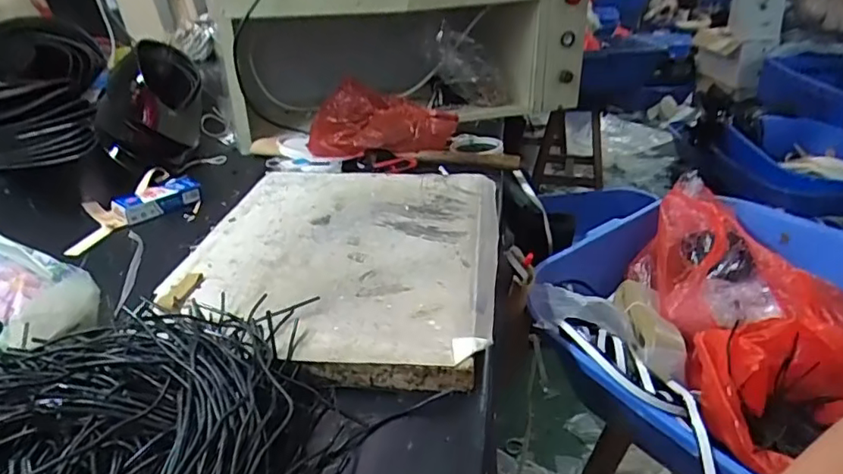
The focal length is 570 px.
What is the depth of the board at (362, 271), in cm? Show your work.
Opposite edges: (153, 291), (495, 295)
Real size ≈ 36.9 cm
Apparent size = sqrt((495 - 153)^2 + (295 - 291)^2) = 342 px
Distance from the camera = focal length * real size / apparent size = 570 * 36.9 / 342 = 61.5 cm
